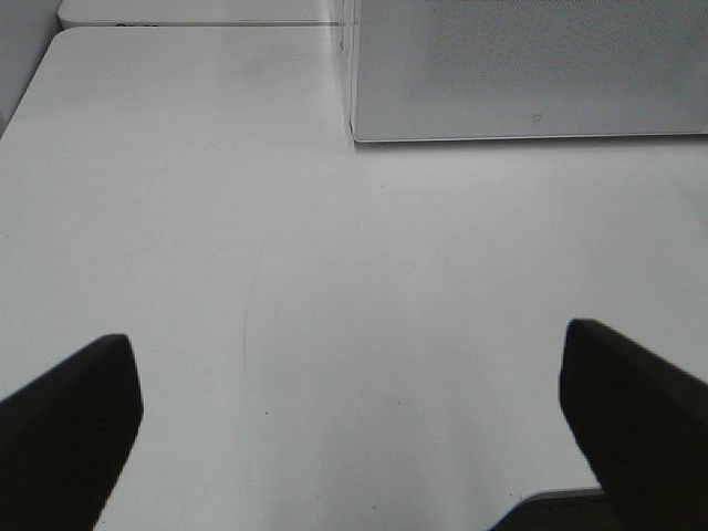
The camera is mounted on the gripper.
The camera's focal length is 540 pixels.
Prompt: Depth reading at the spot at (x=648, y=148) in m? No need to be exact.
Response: 0.50 m

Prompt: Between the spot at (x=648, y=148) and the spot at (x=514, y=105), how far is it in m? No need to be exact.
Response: 0.14 m

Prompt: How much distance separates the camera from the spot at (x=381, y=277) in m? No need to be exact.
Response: 0.42 m

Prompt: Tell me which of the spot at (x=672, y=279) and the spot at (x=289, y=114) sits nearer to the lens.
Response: The spot at (x=672, y=279)

